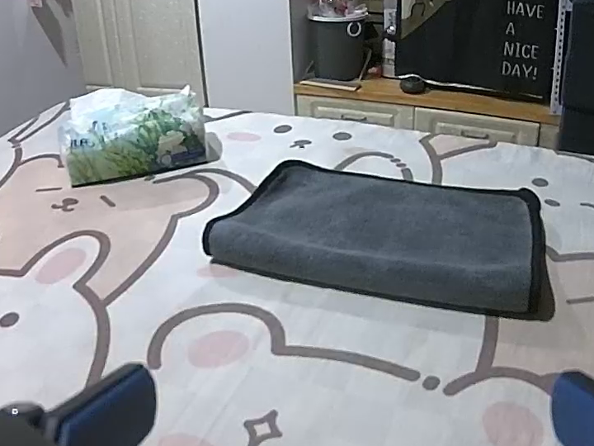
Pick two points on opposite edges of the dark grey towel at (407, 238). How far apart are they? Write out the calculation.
Real span ≈ 30.8 cm
Opposite edges: (225, 216), (543, 255)
Span in pixels = sqrt((543 - 225)^2 + (255 - 216)^2) = 320 px
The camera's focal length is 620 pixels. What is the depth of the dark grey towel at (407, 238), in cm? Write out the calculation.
Depth = focal length * real span / span in pixels = 620 * 30.8 / 320 = 59.7 cm
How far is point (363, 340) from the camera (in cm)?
47.4
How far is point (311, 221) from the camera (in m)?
0.600
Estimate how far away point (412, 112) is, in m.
2.347
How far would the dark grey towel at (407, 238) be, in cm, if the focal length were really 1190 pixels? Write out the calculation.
Depth = focal length * real span / span in pixels = 1190 * 30.8 / 320 = 114.5 cm
